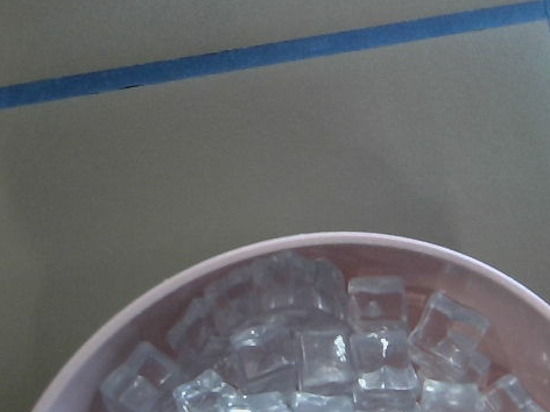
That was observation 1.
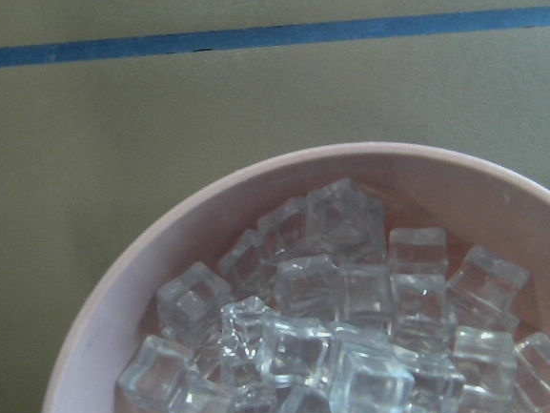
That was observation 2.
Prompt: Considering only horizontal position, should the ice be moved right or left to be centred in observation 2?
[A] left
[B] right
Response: [B] right

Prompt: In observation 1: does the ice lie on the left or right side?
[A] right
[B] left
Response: [A] right

